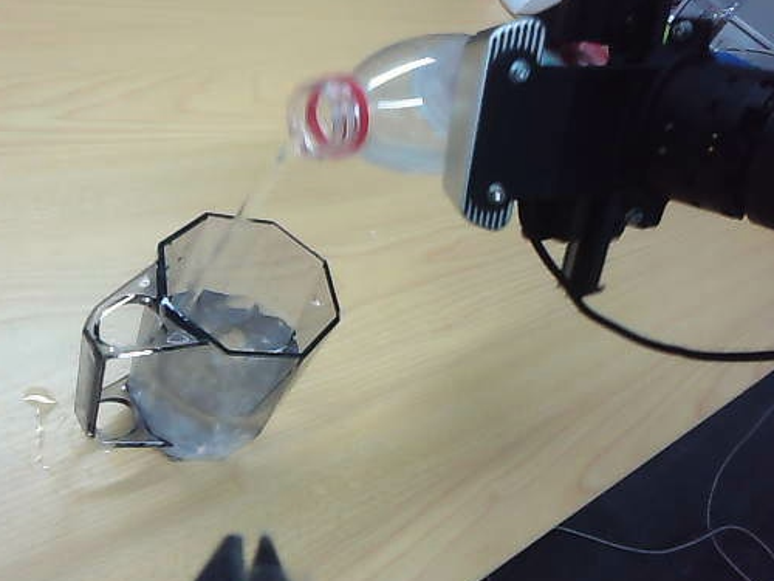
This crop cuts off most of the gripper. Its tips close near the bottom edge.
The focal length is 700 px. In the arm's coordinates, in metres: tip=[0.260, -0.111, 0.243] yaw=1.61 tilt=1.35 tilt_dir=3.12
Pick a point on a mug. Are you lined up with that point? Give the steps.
Mug: at (225, 358)
Where the gripper would land if it went straight down: below the picture
Error right in the picture: about 0.006 m
Error up in the picture: about 0.134 m
Picture right, in the arm's axes = (cos(yaw), sin(yaw)) = (cos(1.61), sin(1.61)) = (-0.039, 0.999)
Picture up, in the arm's axes = (-sin(yaw), cos(yaw)) = (-0.999, -0.039)
Move = error right * picture right + error up * picture up = 0.006 * (-0.039, 0.999) + 0.134 * (-0.999, -0.039) = (-0.134, 0.001) m
Target = tip + move = (0.260, -0.111) + (-0.134, 0.001) = (0.126, -0.110) m
Distance to move = sqrt((-0.134)^2 + 0.001^2) = 0.134 m
Lined up (within 0.02 m)? 0.134 >= 0.02, so no
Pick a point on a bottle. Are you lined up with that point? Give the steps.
Bottle: at (403, 95)
Where the gripper would land if it went straight down: below the picture
Error right in the picture: about 0.052 m
Error up in the picture: about 0.222 m
Picture right, in the arm's axes = (cos(yaw), sin(yaw)) = (cos(1.61), sin(1.61)) = (-0.039, 0.999)
Picture up, in the arm's axes = (-sin(yaw), cos(yaw)) = (-0.999, -0.039)
Move = error right * picture right + error up * picture up = 0.052 * (-0.039, 0.999) + 0.222 * (-0.999, -0.039) = (-0.224, 0.043) m
Target = tip + move = (0.260, -0.111) + (-0.224, 0.043) = (0.036, -0.068) m
Distance to move = sqrt((-0.224)^2 + 0.043^2) = 0.228 m
Lined up (within 0.02 m)? 0.228 >= 0.02, so no
